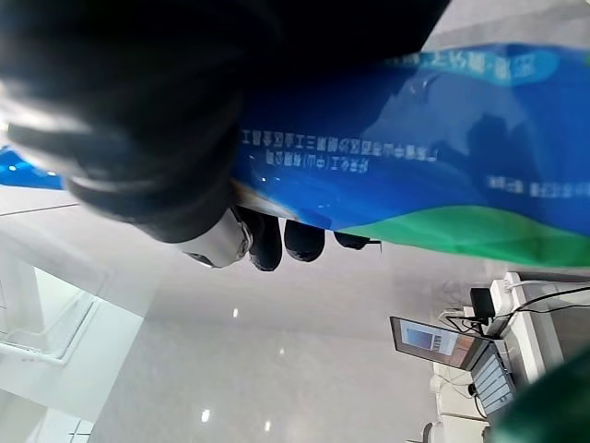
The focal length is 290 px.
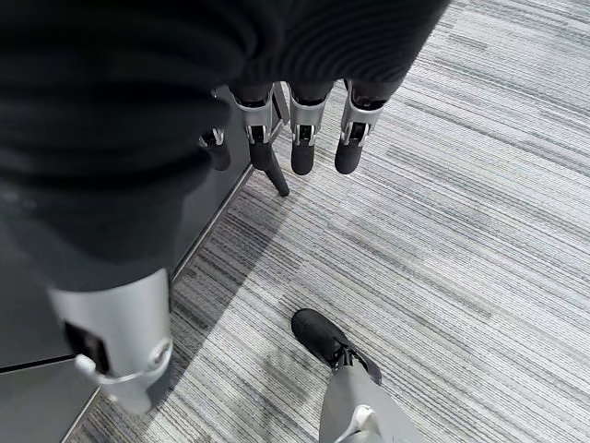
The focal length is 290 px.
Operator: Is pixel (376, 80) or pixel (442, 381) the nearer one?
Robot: pixel (376, 80)
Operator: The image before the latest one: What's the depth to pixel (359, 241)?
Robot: approximately 5.1 in
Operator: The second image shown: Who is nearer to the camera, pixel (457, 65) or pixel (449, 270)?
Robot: pixel (449, 270)
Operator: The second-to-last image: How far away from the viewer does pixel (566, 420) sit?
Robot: approximately 5.6 in
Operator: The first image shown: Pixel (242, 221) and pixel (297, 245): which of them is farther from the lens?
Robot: pixel (297, 245)
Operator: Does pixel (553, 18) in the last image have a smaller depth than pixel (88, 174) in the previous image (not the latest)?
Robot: no
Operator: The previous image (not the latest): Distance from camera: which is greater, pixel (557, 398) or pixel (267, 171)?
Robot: pixel (557, 398)
